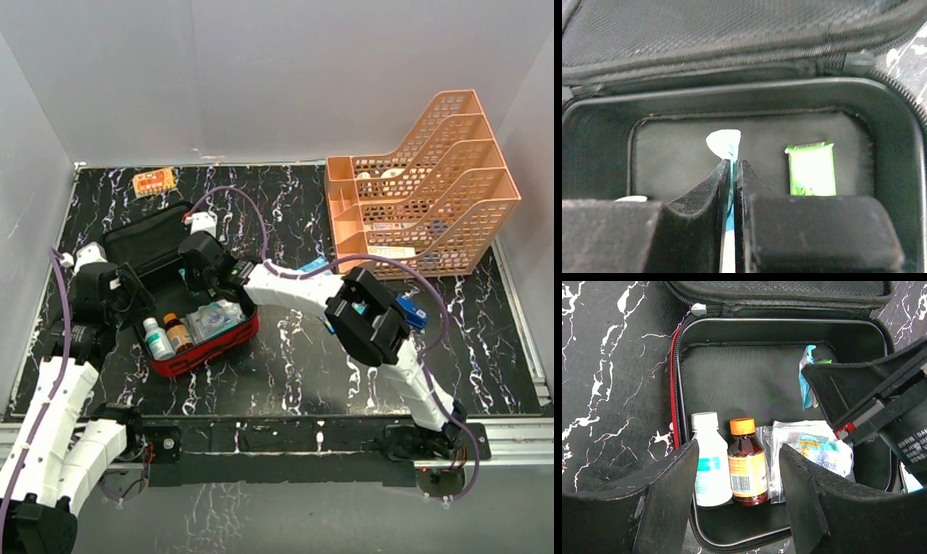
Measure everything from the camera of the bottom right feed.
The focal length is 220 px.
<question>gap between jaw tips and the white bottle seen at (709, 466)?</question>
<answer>96 millimetres</answer>
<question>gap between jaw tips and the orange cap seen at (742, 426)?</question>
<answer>105 millimetres</answer>
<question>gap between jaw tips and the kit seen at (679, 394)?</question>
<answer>78 millimetres</answer>
